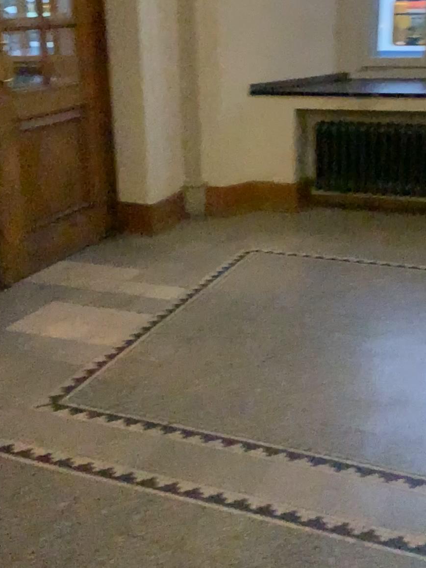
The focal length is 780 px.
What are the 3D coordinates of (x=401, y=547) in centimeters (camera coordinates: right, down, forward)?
(53, 73, 223)

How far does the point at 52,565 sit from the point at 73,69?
3292 millimetres

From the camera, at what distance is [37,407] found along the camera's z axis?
3.04 meters

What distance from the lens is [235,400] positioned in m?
3.06

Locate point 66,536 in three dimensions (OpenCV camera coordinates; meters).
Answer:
(-0.42, 0.72, 2.33)

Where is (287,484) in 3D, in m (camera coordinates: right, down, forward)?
(0.24, 0.64, 2.53)

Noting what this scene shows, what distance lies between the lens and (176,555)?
2243 mm

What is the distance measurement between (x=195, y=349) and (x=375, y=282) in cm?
123

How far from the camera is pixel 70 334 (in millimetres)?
3694

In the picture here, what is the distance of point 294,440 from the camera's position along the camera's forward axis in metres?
2.77

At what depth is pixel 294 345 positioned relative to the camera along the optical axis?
3508mm

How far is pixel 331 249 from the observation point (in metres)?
4.75

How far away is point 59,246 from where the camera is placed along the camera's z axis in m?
4.81

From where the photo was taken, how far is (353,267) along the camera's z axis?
4446mm
